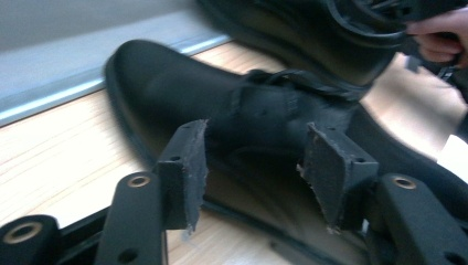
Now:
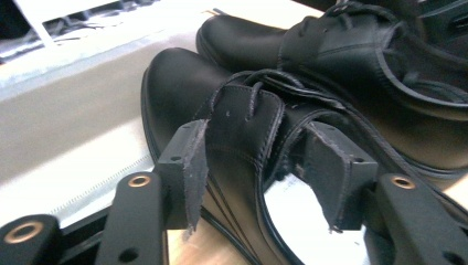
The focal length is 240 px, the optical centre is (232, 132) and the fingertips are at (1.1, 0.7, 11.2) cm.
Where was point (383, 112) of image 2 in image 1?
[322, 37]
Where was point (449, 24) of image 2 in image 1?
out of view
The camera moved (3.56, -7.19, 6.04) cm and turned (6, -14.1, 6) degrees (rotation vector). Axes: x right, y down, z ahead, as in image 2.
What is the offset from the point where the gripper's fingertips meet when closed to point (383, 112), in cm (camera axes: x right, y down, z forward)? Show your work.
In image 1: (322, 37)
Lens distortion: small
With the camera's turn undone = (322, 37) rotated by (-6, 14.1, -6) degrees = (382, 42)
Shift in y = 42 − 112 = -70 px
Pixels from centre = 42 − 132 = -90 px
Depth = (focal length × move down − pixels from centre × move ahead) ÷ shift = (240 × (-7.19) − (-90) × 6.04) ÷ (-70) = (-1725.6 − (-543.6)) ÷ (-70) = -1182 ÷ (-70) = 16.9 cm
Right of the camera = (x − centre x) × depth ÷ focal length = (383 − 232) × 16.9 ÷ 240 = 10.6 cm
Down from the camera = (y − centre y) × depth ÷ focal length = (112 − 132) × 16.9 ÷ 240 = -1.4 cm
From the fingertips = (right, down, depth) − fingertips = (10.6, -1.4, 16.9) − (1.1, 0.7, 11.2) = (9.5, -2.1, 5.7) cm
If I closed now, would that point be between the fingertips? no
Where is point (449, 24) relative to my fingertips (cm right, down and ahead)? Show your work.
In image 1: out of view, so can't triangulate
Depth ≈ 16.7 cm
Right of the camera = (x − centre x) × depth ÷ focal length = (449 − 232) × 16.7 ÷ 240 = 15.1 cm
Down from the camera = (y − centre y) × depth ÷ focal length = (24 − 132) × 16.7 ÷ 240 = -7.5 cm
From the fingertips = (right, down, depth) − fingertips = (15.1, -7.5, 16.7) − (1.1, 0.7, 11.2) = (14.0, -8.2, 5.5) cm
If I closed now, would that point be between the fingertips? no
